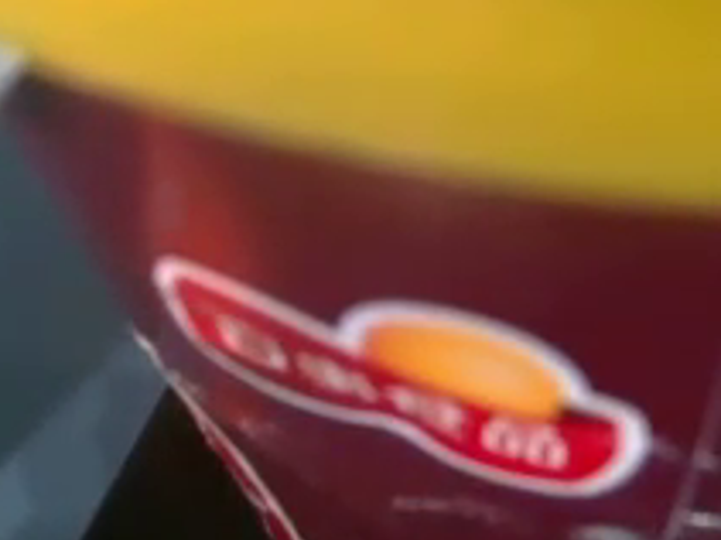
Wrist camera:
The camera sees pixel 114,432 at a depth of 11.7 inches.
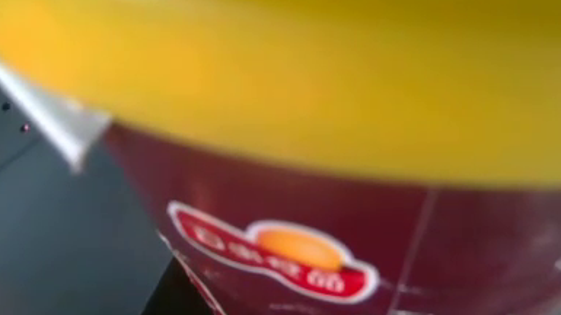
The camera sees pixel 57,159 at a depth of 13.8 inches.
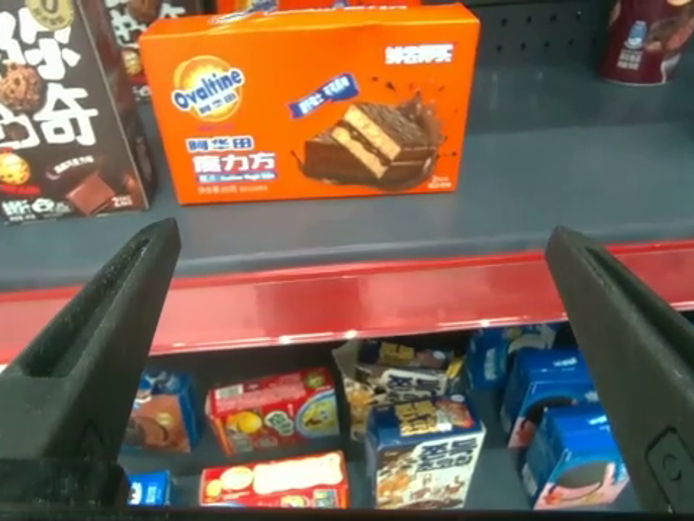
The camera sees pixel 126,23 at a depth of 15.2 inches.
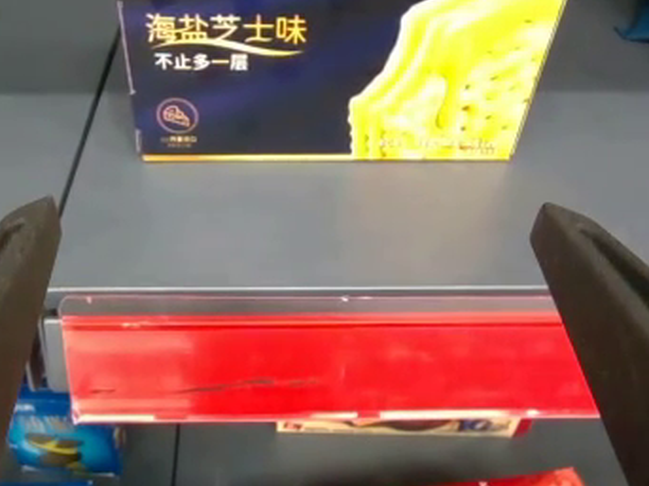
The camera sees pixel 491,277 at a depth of 9.5 inches.
